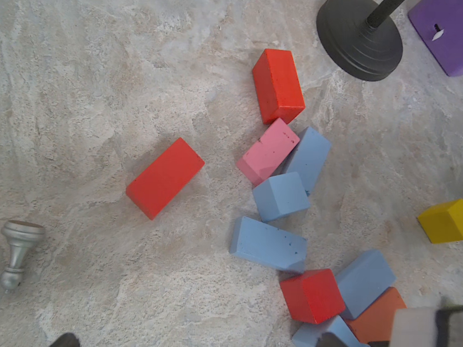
The estimated depth of the light blue block located at x=281, y=196 from the camera is 21 centimetres.
For the arm to point straight at the orange block located at x=278, y=88, its up/down shift in the gripper's own frame is 5 centimetres up.
The distance from the camera to the red cube located at x=311, y=291 is 20 centimetres.
Laterally, the light blue block located at x=281, y=196 lies away from the gripper tips by 6 centimetres to the right.
In the pointing direction, the distance still to close between the jaws and the blue cube located at x=264, y=244 is 11 centimetres.
Projected onto the approach axis, the distance from the fingertips to the orange block located at x=278, y=88 comes to 19 centimetres.
Measured against the claw, the red cube located at x=311, y=291 lies right.
